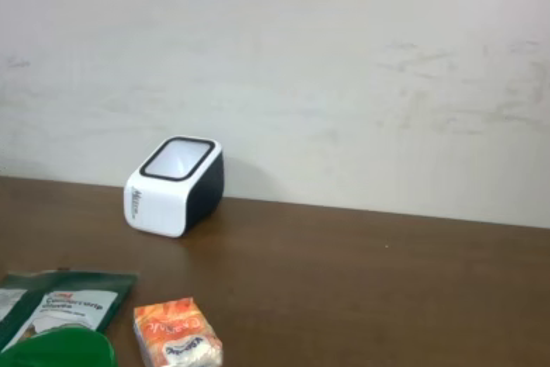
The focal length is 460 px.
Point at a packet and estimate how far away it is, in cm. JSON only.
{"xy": [180, 343], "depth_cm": 33.8}
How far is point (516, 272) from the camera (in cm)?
48.4
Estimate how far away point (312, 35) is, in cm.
54.0
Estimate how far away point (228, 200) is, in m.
0.651
